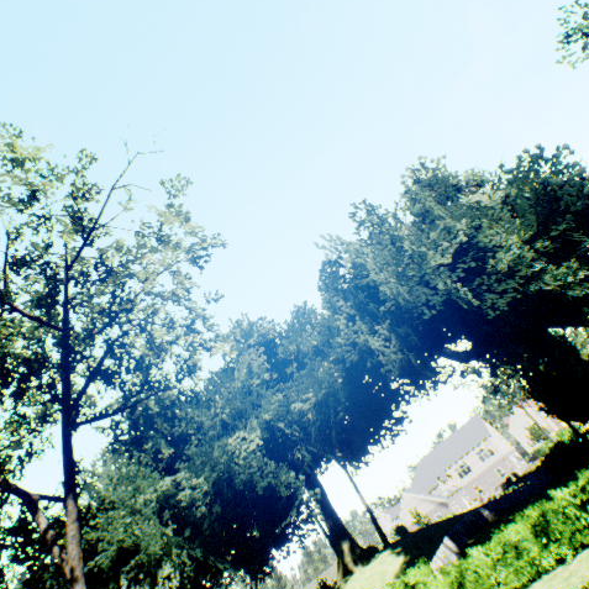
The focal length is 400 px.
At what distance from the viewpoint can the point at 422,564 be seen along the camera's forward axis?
25910 mm

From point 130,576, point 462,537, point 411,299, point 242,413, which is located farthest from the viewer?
point 242,413

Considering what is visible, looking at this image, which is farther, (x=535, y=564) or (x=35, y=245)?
(x=535, y=564)

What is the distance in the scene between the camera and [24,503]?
607 inches

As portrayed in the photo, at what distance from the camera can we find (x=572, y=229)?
28.5m

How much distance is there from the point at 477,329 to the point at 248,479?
20.3 metres

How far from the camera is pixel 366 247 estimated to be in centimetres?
3187

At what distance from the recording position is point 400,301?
24134 mm

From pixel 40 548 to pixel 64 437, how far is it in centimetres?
608

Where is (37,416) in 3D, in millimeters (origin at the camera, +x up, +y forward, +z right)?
(-5508, 18128, -11723)

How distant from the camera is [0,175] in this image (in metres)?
13.2

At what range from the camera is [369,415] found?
1786 inches

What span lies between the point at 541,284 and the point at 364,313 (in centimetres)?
1243

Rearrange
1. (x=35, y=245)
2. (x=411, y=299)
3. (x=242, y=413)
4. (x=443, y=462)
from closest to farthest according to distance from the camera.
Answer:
1. (x=35, y=245)
2. (x=411, y=299)
3. (x=242, y=413)
4. (x=443, y=462)

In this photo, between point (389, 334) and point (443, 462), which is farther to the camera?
point (443, 462)

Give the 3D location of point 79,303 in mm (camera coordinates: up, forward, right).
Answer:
(-333, 17286, -9508)

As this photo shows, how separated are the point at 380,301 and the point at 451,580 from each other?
17.4 meters

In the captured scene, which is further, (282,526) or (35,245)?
(282,526)

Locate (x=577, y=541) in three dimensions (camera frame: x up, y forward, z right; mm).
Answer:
(-9588, 16425, 11040)

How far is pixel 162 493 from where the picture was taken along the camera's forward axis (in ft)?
109

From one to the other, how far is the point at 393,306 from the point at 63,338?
20.7 m

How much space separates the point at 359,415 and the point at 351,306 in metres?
22.0

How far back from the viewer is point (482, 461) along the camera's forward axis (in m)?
77.1
